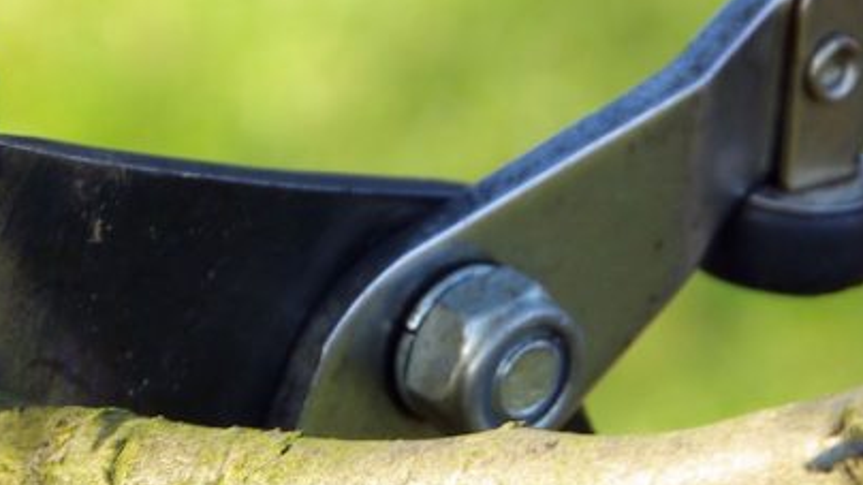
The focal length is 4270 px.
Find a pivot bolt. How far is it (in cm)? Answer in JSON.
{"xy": [485, 351], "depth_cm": 62.3}
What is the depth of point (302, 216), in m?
0.63
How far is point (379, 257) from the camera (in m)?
0.63
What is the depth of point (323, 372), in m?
0.63
